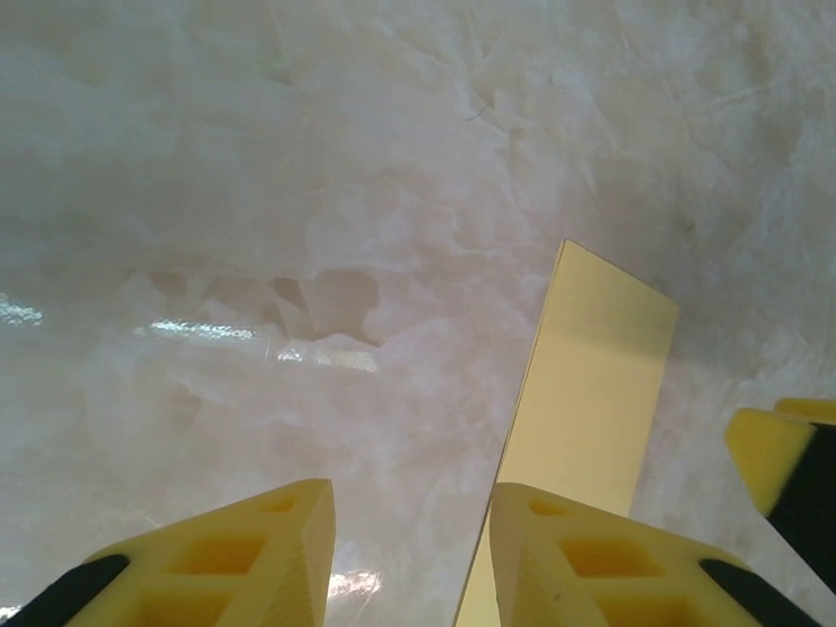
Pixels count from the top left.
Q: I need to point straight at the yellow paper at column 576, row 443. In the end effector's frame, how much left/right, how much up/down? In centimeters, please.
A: right 8.0 and down 9.3
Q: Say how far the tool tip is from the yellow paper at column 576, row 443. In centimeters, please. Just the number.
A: 17.8
